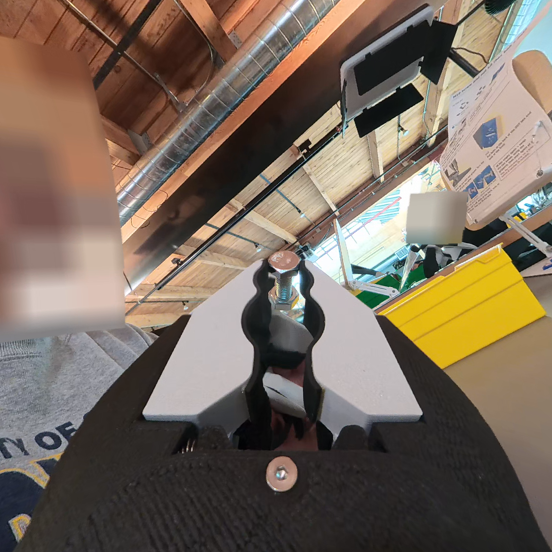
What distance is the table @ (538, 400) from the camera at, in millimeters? It's 190 mm away.
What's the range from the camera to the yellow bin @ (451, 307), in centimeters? Maybe 35 cm.
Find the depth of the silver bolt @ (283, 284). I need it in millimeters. The camera is 151 mm from the silver bolt @ (283, 284).
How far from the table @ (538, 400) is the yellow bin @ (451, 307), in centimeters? Roughly 17 cm in a straight line.
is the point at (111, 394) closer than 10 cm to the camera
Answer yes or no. Yes
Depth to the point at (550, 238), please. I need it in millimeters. The point at (550, 238) sits about 774 mm away.
